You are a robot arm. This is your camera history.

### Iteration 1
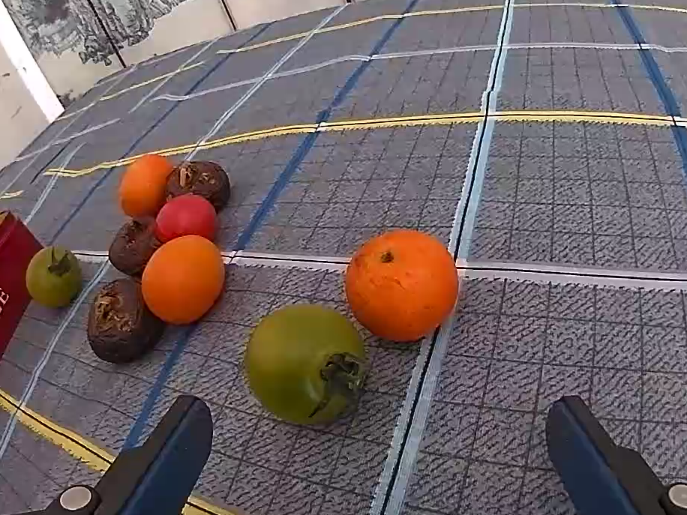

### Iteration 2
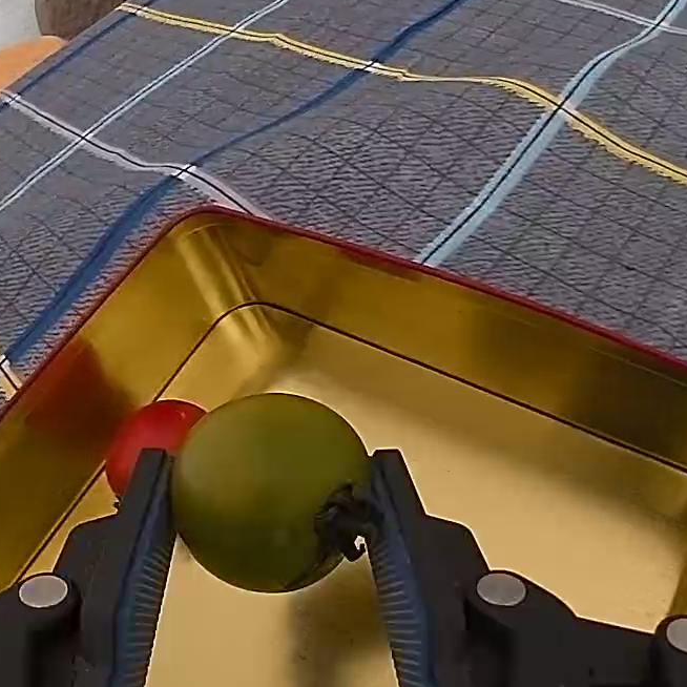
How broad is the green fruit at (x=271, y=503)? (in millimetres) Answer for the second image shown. ~29 mm
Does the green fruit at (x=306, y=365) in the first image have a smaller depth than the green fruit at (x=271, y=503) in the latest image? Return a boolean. false
